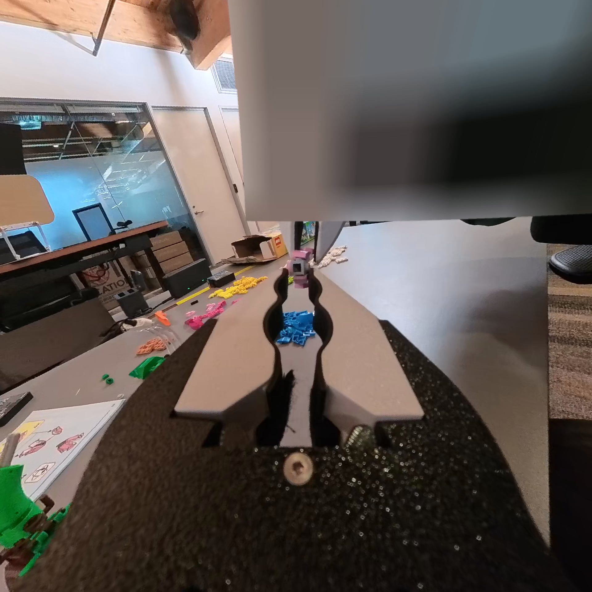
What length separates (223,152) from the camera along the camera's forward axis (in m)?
4.269

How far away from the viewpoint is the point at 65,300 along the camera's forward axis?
1962mm

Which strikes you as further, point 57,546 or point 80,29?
point 80,29

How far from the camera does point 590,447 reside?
20.0 centimetres

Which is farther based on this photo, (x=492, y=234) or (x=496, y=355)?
(x=492, y=234)

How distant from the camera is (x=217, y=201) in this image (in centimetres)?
435.7

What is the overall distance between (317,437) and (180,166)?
15.199 ft

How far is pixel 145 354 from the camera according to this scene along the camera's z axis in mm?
368

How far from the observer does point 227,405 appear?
0.213 feet

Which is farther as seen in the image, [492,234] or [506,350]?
[492,234]

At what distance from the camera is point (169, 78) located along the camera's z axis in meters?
3.610

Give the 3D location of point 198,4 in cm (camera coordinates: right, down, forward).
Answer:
(-130.1, -389.5, 332.2)

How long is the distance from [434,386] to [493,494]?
0.025 metres

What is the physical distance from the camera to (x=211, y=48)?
349.2 centimetres

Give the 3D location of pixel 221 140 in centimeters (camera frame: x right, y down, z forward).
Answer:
(-128.0, -266.4, 425.3)

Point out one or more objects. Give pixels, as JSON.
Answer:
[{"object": "cardboard box", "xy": [256, 248]}]

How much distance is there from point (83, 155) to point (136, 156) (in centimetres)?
60.4

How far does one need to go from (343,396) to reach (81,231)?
13.397 ft
